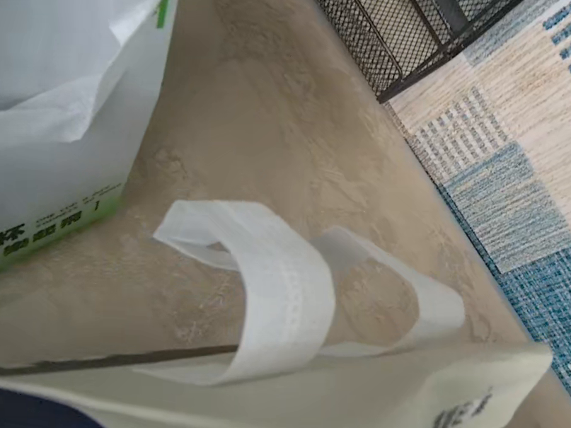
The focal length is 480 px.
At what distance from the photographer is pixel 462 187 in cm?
54.0

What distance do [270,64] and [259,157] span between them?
0.330ft

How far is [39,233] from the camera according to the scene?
0.314 meters

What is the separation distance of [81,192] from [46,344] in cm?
9.2

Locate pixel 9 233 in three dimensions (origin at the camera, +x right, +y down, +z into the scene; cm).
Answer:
(-13.0, 0.9, 29.1)

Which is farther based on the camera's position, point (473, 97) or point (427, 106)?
point (427, 106)

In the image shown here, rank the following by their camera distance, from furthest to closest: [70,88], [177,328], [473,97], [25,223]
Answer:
[473,97] → [177,328] → [25,223] → [70,88]

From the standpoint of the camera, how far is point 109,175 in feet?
0.987

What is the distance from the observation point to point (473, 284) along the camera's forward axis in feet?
1.687

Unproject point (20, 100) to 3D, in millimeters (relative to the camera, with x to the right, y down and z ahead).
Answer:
(-82, -35, 190)

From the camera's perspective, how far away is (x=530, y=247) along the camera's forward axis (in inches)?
20.08

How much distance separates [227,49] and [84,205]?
20.9cm

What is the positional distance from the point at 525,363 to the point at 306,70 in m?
0.418

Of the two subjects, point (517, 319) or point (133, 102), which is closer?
point (133, 102)

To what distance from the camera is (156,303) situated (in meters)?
0.362

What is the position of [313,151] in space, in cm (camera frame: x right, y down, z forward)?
(3.1, -5.7, 47.4)

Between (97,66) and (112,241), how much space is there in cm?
19.2

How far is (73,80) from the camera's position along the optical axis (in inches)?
7.56

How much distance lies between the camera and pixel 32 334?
330mm

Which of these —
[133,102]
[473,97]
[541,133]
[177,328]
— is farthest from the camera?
[473,97]

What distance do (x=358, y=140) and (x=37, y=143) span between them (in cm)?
33.3

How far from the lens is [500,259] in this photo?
546 mm

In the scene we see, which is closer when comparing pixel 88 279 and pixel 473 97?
pixel 88 279
